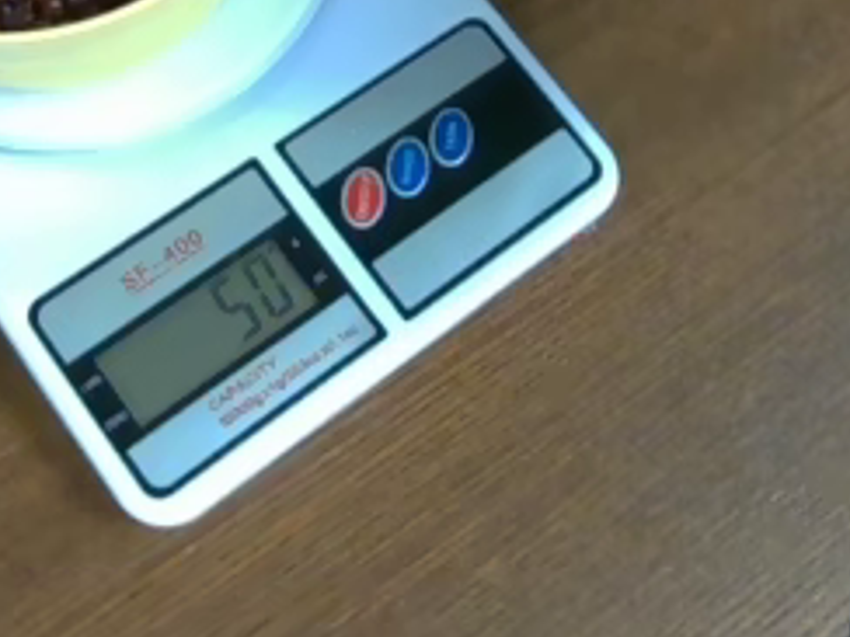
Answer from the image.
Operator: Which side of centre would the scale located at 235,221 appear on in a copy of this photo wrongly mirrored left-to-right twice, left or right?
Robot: left
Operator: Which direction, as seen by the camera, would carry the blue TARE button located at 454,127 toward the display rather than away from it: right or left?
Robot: left
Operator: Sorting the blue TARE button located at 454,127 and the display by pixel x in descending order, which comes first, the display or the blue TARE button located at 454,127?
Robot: the blue TARE button
